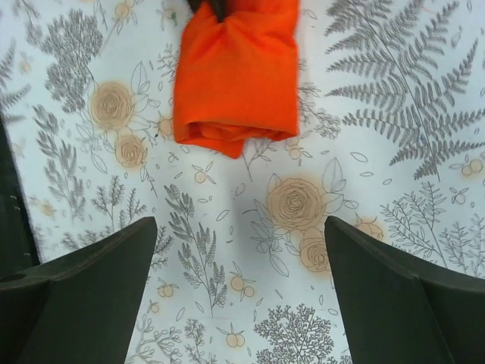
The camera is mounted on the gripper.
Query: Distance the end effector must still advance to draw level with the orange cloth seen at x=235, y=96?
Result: Something like 2.6 in.
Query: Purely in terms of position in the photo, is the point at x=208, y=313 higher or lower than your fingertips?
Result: In the photo, the point at x=208, y=313 appears lower than the fingertips.
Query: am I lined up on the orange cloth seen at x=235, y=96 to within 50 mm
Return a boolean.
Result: True
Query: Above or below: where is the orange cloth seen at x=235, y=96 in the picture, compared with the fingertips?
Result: In the picture, the orange cloth seen at x=235, y=96 is above the fingertips.
